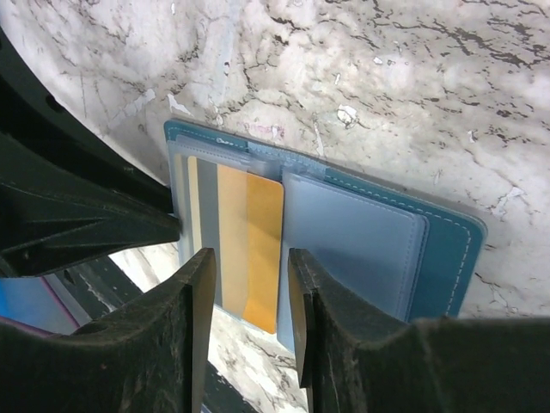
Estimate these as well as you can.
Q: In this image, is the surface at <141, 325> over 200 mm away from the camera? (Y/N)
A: N
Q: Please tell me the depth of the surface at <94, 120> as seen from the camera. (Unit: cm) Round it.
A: Estimated at 25 cm.
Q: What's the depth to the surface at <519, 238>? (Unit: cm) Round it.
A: Close to 11 cm.
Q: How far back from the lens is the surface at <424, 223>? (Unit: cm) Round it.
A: Roughly 13 cm from the viewpoint.
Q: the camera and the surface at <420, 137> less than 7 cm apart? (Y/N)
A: N
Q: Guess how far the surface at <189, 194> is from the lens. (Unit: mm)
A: About 186 mm from the camera.
